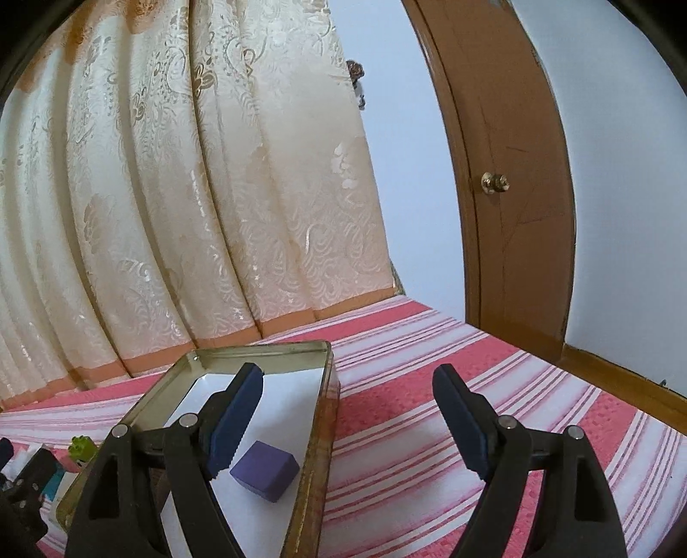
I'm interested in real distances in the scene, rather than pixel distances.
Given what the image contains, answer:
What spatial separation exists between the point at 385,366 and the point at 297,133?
0.343 m

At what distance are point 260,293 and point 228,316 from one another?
0.216 ft

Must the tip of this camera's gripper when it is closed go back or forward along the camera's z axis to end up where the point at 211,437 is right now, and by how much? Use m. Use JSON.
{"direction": "back", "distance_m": 0.066}

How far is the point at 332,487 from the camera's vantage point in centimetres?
15.8

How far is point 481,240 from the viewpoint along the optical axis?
0.628 metres

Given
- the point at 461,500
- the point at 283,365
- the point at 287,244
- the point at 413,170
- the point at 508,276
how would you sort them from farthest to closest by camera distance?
the point at 508,276 → the point at 413,170 → the point at 287,244 → the point at 283,365 → the point at 461,500

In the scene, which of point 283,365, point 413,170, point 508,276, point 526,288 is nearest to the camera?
point 283,365

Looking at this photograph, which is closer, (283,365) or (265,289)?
(283,365)

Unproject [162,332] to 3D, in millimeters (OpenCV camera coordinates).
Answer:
(-294, 59, 346)

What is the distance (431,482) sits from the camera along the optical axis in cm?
14.7

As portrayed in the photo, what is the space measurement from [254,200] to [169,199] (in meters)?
0.134

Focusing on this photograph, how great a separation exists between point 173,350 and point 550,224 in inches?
46.74

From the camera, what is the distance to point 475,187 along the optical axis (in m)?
0.583

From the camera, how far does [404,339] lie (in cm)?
34.9

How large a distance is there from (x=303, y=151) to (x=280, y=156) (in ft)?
0.116

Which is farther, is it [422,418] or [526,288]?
[526,288]

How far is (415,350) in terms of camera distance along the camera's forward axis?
1.042 feet

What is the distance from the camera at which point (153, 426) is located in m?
0.202

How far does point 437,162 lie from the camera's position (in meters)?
0.527

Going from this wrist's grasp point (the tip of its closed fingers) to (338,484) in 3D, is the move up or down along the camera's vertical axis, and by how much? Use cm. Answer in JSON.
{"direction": "down", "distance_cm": 10.4}

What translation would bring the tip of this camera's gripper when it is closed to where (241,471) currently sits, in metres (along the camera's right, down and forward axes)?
(-0.078, 0.093, 0.022)

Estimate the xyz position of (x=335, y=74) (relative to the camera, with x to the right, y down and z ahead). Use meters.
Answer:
(-0.017, -0.348, 0.307)

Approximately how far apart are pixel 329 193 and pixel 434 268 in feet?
1.077

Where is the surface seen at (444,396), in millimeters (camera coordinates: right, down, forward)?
(39, 40, 94)

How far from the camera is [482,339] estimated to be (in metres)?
0.306

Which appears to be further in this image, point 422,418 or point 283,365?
point 283,365

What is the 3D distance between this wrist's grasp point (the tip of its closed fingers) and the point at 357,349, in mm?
221
